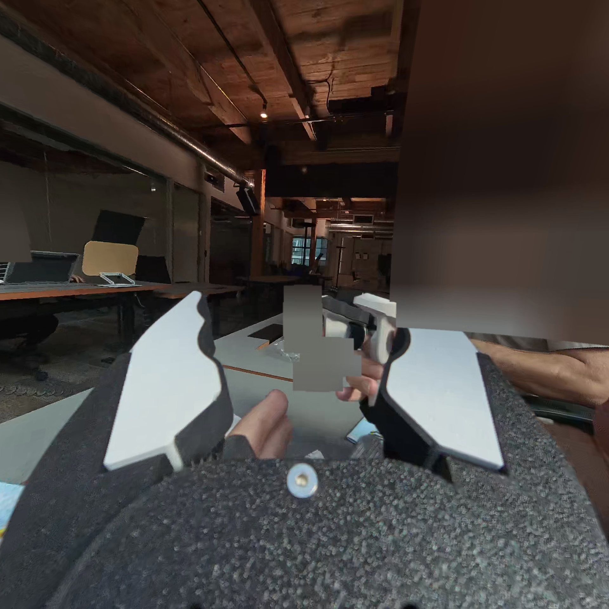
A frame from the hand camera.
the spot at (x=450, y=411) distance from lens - 6.6 cm
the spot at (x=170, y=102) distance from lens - 382.1 cm
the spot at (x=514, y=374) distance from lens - 62.3 cm
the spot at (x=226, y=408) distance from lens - 7.5 cm
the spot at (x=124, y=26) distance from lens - 282.4 cm
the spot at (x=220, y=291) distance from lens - 276.5 cm
